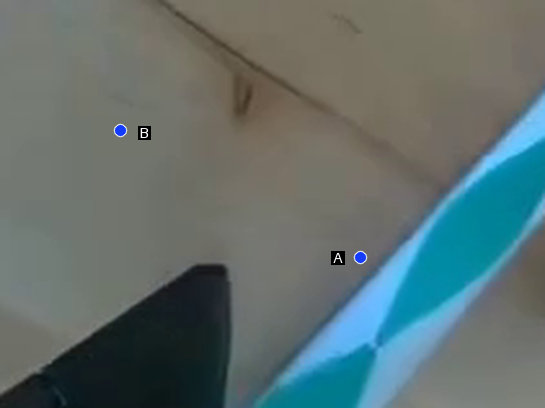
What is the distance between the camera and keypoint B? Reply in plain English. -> The photo places keypoint B at a depth of 10.1 centimetres.
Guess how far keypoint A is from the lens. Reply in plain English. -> The distance between the lens and keypoint A is 10.6 centimetres.
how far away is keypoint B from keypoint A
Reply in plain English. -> Taking depth into account, keypoint A and keypoint B are 3.3 centimetres apart.
